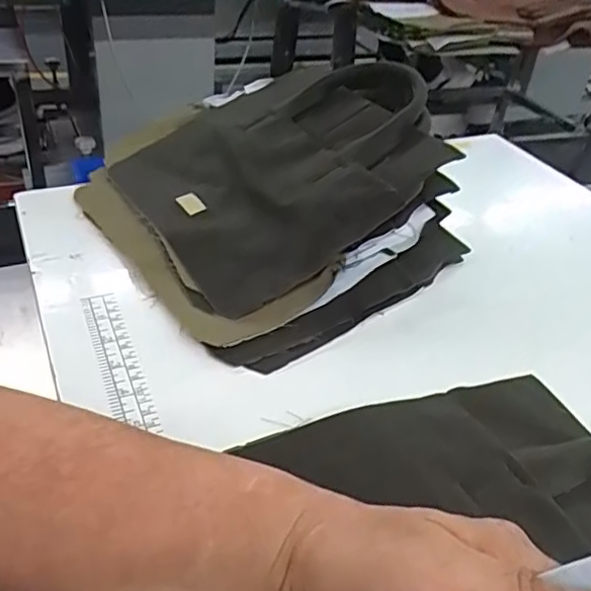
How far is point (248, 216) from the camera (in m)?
0.474
